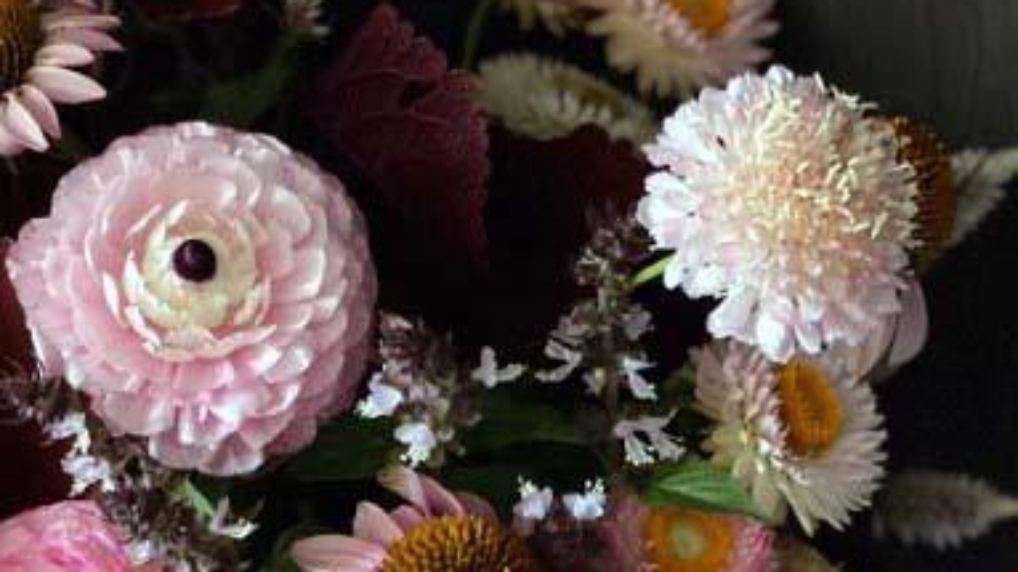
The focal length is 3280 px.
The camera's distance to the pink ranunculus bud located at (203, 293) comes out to 0.653 m.
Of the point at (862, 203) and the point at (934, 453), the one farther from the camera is the point at (934, 453).
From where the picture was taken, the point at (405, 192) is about 0.722 m away.
